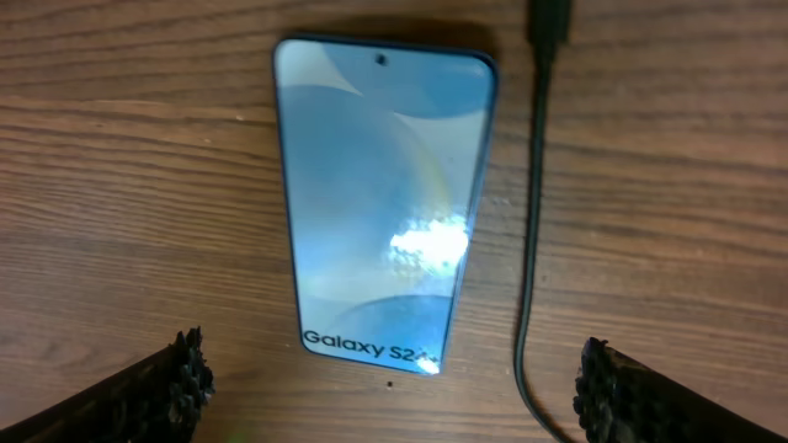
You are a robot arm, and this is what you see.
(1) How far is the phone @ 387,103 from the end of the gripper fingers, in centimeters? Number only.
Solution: 8.3
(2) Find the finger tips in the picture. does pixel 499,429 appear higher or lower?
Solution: lower
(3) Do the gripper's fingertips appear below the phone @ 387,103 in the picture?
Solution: yes
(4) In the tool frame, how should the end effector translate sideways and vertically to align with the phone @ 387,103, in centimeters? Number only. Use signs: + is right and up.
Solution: -0.2, 4.9
